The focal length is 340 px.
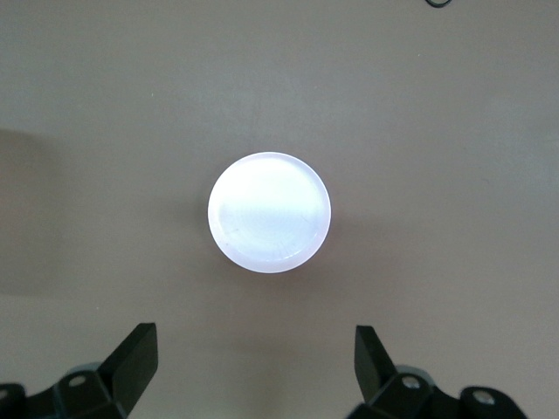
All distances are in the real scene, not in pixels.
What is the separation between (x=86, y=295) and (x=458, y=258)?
1.995 ft

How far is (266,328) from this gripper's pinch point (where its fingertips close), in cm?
41.8

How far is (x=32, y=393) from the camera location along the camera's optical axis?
566 millimetres

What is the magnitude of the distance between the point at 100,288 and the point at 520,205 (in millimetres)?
686

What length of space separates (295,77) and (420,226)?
30.2cm

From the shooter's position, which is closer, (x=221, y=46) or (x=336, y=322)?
(x=221, y=46)

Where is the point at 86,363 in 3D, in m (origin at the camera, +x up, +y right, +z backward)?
(-0.256, -0.326, -0.560)

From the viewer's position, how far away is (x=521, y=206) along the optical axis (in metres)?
0.536

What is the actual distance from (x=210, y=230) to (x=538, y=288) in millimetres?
547

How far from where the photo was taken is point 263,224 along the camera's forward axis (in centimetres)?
52.8

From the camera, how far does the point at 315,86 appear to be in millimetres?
499

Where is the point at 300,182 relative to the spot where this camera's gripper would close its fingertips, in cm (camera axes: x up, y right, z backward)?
(10.4, 3.9, -35.2)

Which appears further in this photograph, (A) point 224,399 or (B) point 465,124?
(A) point 224,399

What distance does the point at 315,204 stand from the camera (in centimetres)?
52.3

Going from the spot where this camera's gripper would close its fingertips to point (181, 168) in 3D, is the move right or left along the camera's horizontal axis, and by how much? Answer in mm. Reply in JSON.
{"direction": "left", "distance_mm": 142}

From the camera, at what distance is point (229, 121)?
0.505 metres

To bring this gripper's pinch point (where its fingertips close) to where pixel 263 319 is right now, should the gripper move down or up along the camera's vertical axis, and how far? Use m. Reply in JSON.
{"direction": "down", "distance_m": 0.120}

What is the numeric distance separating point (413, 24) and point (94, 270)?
24.17 inches

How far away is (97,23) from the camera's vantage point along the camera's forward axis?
47.8 cm

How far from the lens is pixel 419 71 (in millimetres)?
499

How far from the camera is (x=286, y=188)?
519 mm

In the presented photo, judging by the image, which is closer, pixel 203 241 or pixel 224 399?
pixel 203 241

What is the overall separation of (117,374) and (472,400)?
0.112m

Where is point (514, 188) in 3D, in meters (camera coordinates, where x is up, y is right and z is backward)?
(0.035, 0.369, -0.531)

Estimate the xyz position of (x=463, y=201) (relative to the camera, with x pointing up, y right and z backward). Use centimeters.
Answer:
(1.5, 28.8, -53.3)
